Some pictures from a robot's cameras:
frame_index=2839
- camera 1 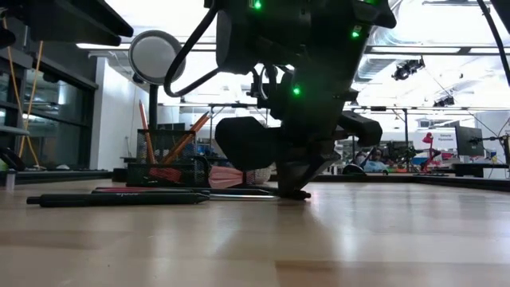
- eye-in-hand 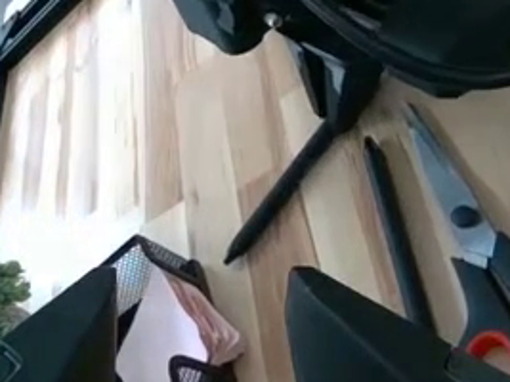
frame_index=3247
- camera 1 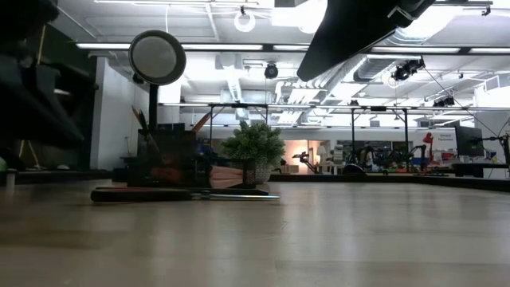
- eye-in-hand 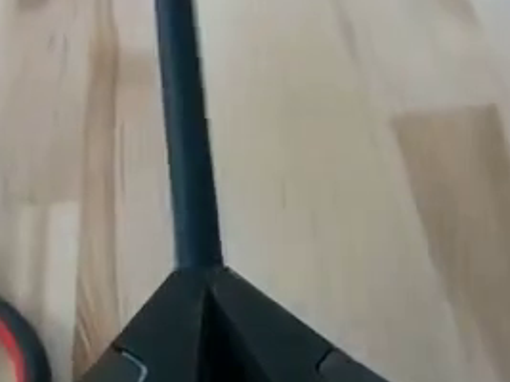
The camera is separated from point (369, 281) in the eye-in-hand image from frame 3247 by 7 inches.
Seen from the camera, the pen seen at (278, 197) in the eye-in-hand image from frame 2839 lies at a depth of 15 inches.
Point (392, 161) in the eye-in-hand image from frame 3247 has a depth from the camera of 7 inches.
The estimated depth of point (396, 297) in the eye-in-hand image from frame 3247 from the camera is 6 inches.
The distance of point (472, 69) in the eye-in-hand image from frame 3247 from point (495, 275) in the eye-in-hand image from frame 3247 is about 3 inches.
